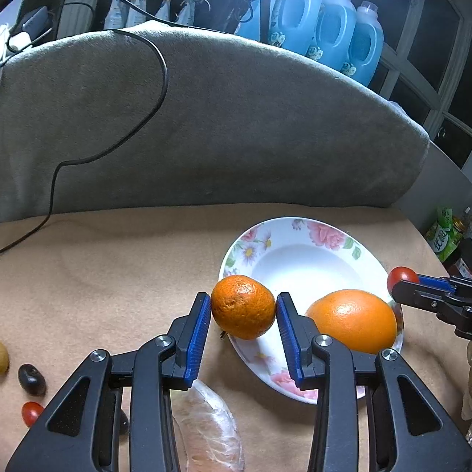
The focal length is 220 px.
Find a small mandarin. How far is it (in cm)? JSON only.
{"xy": [243, 307], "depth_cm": 11.0}
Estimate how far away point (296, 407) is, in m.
0.129
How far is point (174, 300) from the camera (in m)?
0.171
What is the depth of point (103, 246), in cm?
18.4
